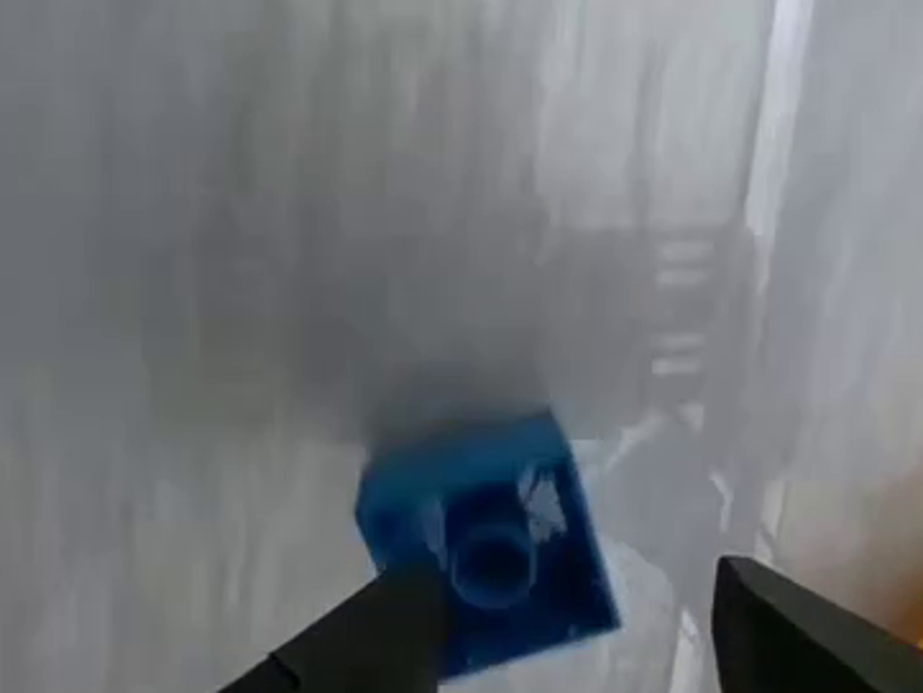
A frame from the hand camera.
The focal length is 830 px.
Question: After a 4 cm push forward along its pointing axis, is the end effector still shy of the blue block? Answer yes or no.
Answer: no

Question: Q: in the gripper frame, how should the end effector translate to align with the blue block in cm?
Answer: 1.6 left, 0.3 up

